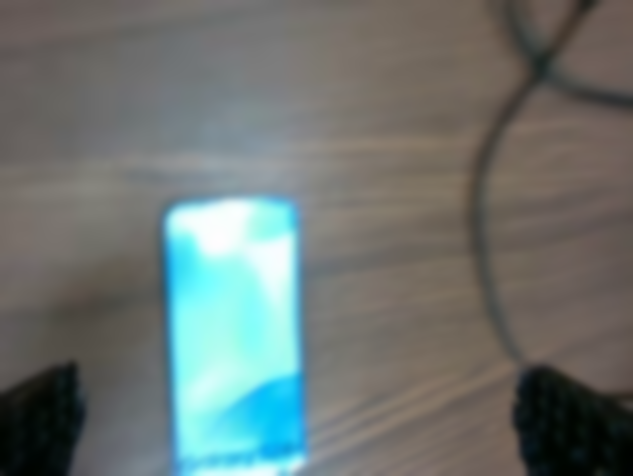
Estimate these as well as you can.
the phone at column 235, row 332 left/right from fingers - 2.9 centimeters to the left
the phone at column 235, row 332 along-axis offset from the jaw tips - 12.4 centimeters
